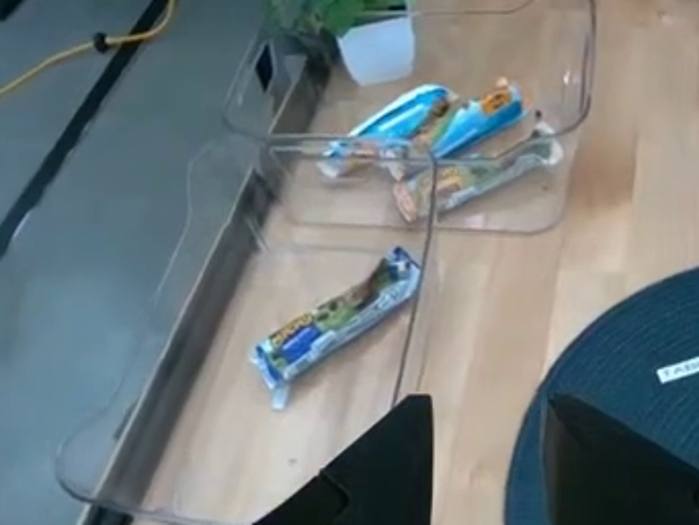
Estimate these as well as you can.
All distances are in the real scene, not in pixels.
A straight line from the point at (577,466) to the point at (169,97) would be 2284 mm long.
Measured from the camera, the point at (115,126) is 2181 mm away.
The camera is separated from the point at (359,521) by 63 mm.
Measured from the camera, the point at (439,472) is 405 mm away.
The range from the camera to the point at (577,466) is 82 mm.
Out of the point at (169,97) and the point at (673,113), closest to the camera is the point at (673,113).
